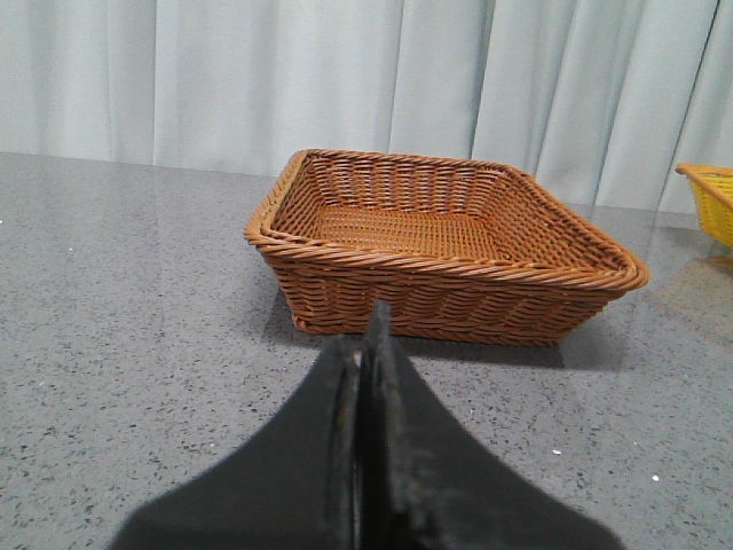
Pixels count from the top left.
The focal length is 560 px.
proximity winner the spot at pixel [393, 126] vs the spot at pixel [102, 485]: spot at pixel [102, 485]
the spot at pixel [393, 126] → the spot at pixel [167, 41] length (mm): 307
distance camera to the spot at pixel [411, 288] (mm): 321
the spot at pixel [262, 165] depth (mm): 780
depth to the spot at pixel [338, 335] (mm): 355
